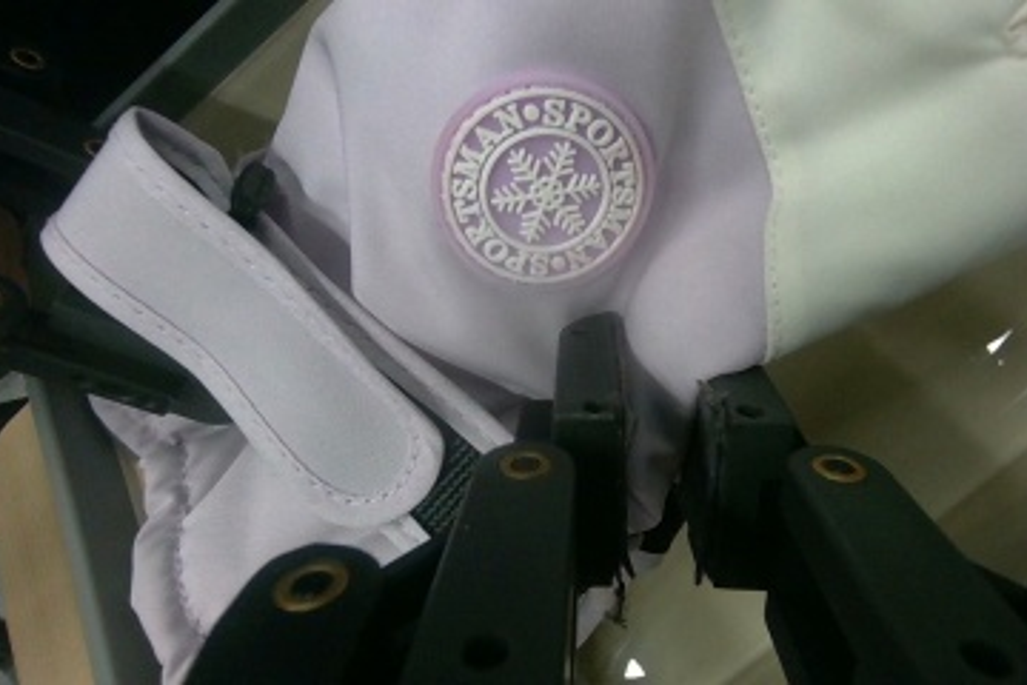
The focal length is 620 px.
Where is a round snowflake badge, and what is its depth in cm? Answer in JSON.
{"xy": [546, 184], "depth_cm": 7.9}
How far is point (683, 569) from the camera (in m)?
0.156
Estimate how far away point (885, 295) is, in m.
0.082
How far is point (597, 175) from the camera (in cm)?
7.8
